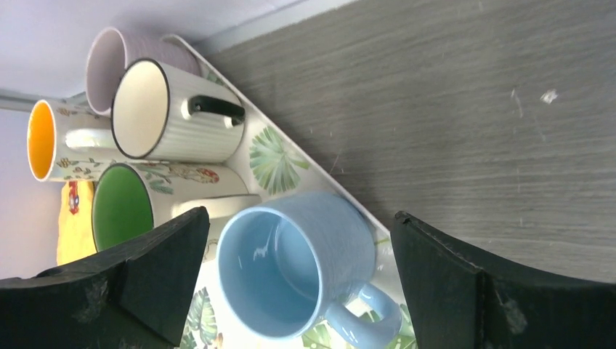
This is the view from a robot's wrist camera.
Prompt: How far back from the lens is the pearly blue cup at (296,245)?
Response: Seen from the camera, the pearly blue cup lies at a depth of 28.7 centimeters.

